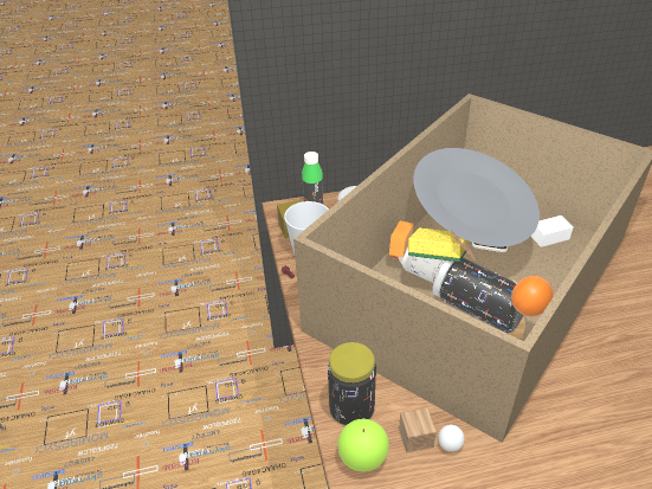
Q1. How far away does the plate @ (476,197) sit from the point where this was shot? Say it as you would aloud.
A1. One thousand one hundred sixty-seven millimetres.

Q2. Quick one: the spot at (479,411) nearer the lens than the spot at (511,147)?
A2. Yes.

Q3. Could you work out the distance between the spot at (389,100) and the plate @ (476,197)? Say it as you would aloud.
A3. Four hundred twenty-eight millimetres.

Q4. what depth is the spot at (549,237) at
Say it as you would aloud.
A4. One thousand two hundred seventy-four millimetres.

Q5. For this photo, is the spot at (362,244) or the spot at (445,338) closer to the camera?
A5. The spot at (445,338).

